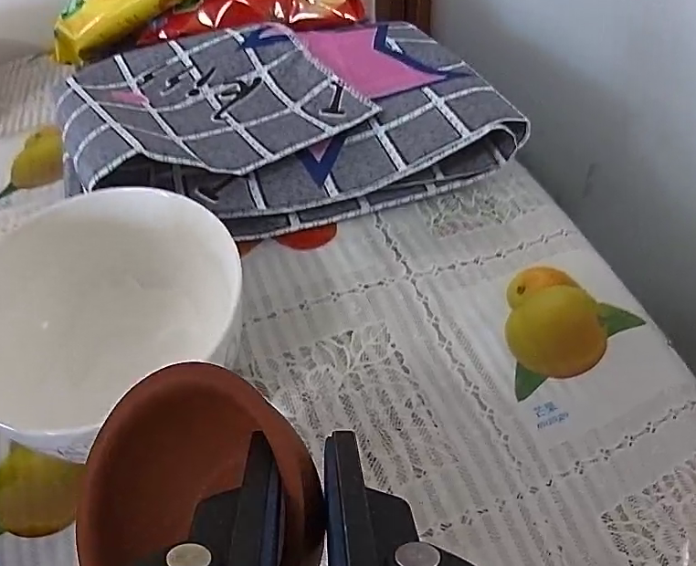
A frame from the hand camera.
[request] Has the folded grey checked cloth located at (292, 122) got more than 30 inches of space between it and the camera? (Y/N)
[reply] N
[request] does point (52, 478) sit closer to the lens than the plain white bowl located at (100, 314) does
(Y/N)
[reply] Y
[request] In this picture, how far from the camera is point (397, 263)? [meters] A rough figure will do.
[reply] 0.28 meters
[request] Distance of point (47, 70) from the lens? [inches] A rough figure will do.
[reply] 18 inches
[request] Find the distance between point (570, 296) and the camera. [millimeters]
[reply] 270 millimeters
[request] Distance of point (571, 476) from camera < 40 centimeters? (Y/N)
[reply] Y
